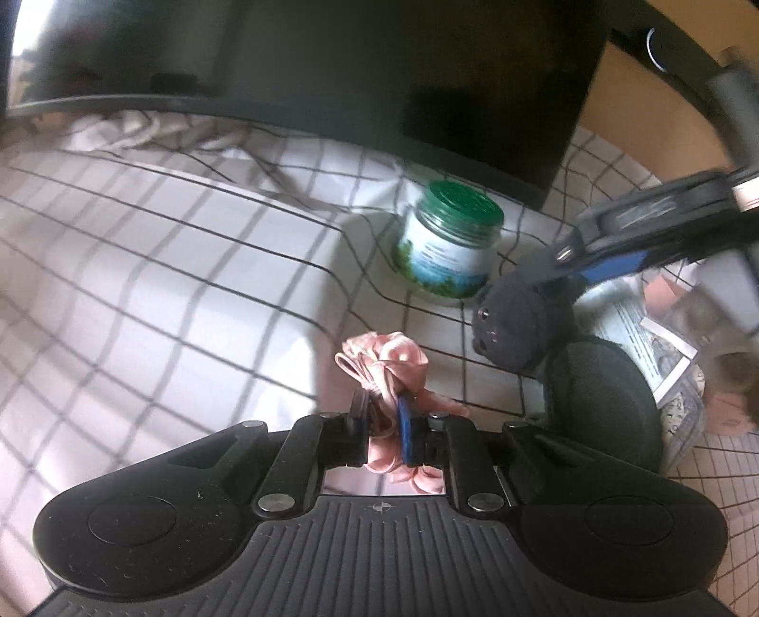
When rendering a z-buffer whose values increase with distance from the camera, which has the smaller value, the jar or the pink satin scrunchie?
(A) the jar (B) the pink satin scrunchie
B
In standard image coordinates, where y grows downward, which of the pink satin scrunchie or the jar has the larger y value?
(A) the pink satin scrunchie (B) the jar
A
